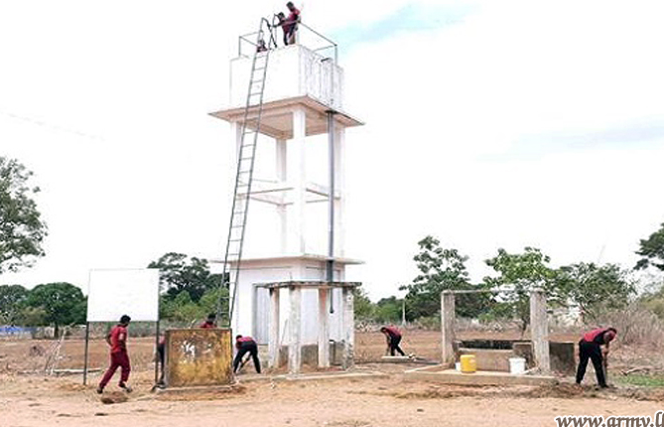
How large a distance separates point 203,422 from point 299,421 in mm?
1595

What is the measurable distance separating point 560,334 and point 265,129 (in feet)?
79.2

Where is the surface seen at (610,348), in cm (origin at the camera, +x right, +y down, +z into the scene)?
(1099, 530, 3020)

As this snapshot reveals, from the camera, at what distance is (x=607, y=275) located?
41354 millimetres

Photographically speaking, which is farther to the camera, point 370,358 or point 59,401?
point 370,358

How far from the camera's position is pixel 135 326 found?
61035 mm

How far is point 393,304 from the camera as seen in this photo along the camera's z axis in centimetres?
7617

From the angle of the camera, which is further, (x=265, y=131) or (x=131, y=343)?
(x=131, y=343)

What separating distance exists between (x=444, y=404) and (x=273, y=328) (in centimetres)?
854

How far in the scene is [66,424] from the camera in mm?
12719

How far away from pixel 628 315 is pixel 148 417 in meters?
24.5

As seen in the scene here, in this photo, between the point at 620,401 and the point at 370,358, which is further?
the point at 370,358

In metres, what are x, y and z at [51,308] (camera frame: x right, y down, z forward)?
(-26.91, 9.08, 73.14)

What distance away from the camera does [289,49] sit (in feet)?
78.7

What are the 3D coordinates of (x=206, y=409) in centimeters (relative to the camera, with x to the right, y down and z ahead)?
(-238, 373, 1456)

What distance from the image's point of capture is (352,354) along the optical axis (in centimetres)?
2291

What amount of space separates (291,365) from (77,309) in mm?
58455

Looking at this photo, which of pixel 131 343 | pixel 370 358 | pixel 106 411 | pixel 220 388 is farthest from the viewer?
pixel 131 343

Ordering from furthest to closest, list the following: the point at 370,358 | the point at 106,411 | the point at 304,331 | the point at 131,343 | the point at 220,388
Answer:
the point at 131,343, the point at 370,358, the point at 304,331, the point at 220,388, the point at 106,411

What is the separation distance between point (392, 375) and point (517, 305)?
1470cm

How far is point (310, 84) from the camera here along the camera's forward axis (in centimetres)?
2393

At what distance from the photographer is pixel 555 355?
21.0m

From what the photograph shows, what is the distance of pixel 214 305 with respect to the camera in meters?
63.6
